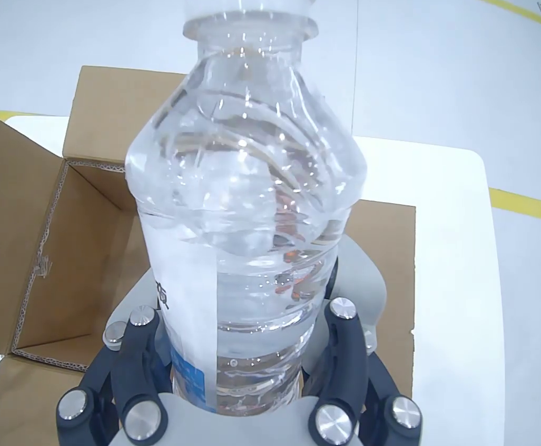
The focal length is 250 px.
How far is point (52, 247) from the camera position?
0.27 metres

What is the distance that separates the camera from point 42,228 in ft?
0.85

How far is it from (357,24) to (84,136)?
1758mm

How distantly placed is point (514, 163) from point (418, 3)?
3.725ft

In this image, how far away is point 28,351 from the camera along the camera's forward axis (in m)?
0.23

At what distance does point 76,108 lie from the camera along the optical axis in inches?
11.38

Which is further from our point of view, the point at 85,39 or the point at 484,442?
the point at 85,39

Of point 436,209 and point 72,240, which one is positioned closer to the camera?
point 72,240

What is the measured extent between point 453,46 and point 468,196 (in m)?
1.59

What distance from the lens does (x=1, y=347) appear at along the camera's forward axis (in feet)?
0.70

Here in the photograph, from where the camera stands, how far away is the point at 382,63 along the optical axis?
4.743 ft

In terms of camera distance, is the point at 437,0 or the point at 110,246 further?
the point at 437,0

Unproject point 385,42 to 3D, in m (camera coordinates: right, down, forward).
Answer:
(0.640, -0.999, 1.498)

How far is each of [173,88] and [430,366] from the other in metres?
0.56

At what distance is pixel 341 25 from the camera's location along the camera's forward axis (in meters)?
1.50

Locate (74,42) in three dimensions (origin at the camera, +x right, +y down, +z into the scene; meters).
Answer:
(-1.032, -0.960, 1.222)

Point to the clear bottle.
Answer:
(244, 208)

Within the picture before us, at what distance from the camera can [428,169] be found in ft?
1.75
